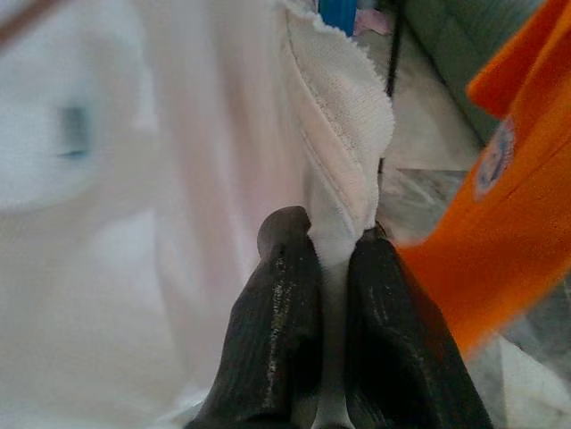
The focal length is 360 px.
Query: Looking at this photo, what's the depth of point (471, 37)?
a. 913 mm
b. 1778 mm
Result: a
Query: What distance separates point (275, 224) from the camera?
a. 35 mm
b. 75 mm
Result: b
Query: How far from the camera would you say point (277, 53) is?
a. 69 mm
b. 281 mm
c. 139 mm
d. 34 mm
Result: a
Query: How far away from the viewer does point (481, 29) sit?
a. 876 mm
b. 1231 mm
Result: a
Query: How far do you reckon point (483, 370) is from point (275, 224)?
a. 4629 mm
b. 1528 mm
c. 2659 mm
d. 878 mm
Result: d
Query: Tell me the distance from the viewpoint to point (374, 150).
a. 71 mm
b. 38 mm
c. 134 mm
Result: a
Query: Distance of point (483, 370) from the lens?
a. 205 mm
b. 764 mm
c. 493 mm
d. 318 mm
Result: b
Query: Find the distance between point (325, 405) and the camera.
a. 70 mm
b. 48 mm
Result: a
